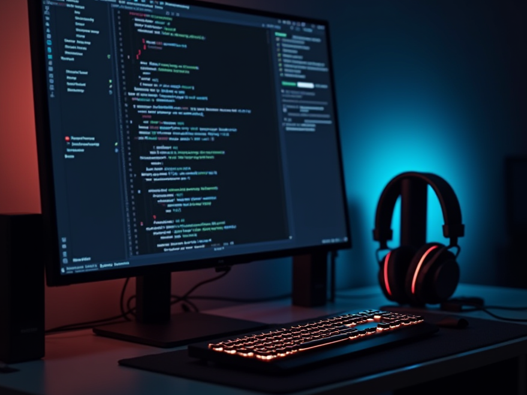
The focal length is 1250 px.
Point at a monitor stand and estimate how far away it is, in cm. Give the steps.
Position in the image: (169, 323)
Edge pixels: (95, 327), (263, 325)
Apparent size = √((263 − 95)² + (327 − 325)²) = 168 px
True size ≈ 26.7 cm
Distance from the camera = focal length × true size / apparent size = 1250 × 26.7 / 168 = 198.7 cm
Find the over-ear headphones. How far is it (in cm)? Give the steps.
Position in the image: (413, 252)
Edge pixels: (415, 172), (419, 305)
Apparent size = √((419 − 415)² + (305 − 172)²) = 133 px
True size ≈ 23.0 cm
Distance from the camera = focal length × true size / apparent size = 1250 × 23.0 / 133 = 216.2 cm
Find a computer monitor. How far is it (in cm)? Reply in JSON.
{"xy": [177, 142], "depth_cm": 194.6}
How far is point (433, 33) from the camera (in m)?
2.83
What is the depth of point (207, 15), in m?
2.00
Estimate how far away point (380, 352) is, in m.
1.75
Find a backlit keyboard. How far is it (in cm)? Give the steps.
Position in the image: (313, 341)
Edge pixels: (190, 355), (433, 326)
Apparent size = √((433 − 190)² + (355 − 326)²) = 245 px
True size ≈ 34.0 cm
Distance from the camera = focal length × true size / apparent size = 1250 × 34.0 / 245 = 173.5 cm
